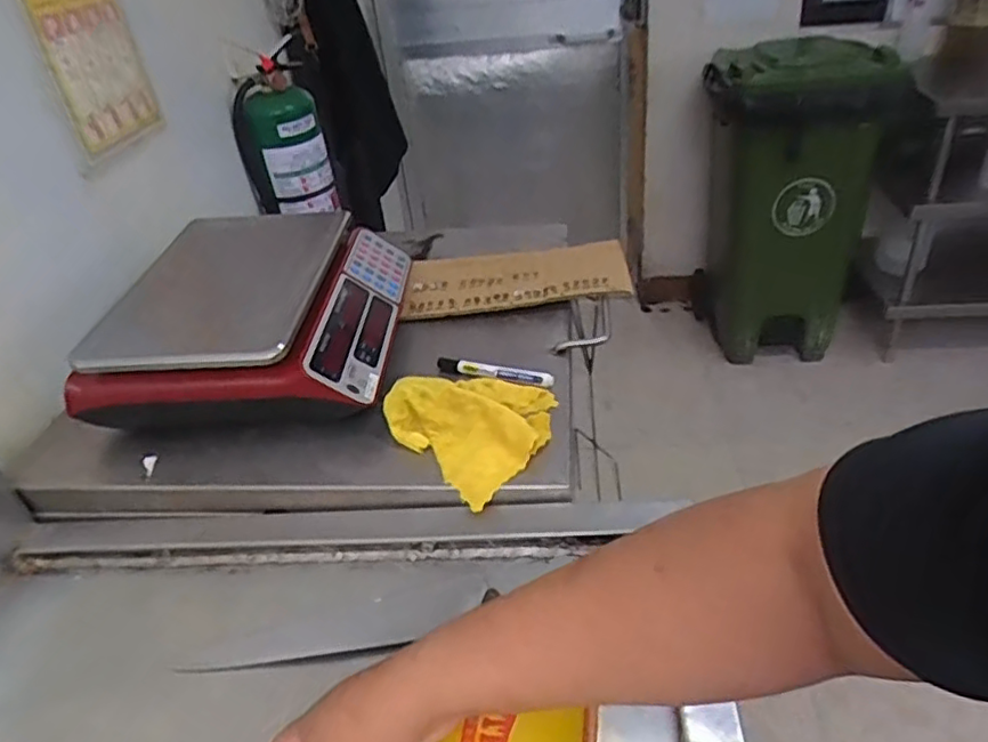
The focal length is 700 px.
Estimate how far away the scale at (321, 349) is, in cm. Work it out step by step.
Edge pixels: (75, 419), (401, 249)
Physical size across the view: about 45.3 cm
Size in pixels = sqrt((401 - 75)^2 + (419 - 249)^2) = 368 px
Depth = focal length * physical size / size in pixels = 700 * 45.3 / 368 = 86.2 cm
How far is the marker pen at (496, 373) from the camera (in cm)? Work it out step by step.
Edge pixels: (437, 365), (554, 381)
Physical size across the view: about 13.6 cm
Size in pixels = sqrt((554 - 437)^2 + (381 - 365)^2) = 118 px
Depth = focal length * physical size / size in pixels = 700 * 13.6 / 118 = 80.7 cm
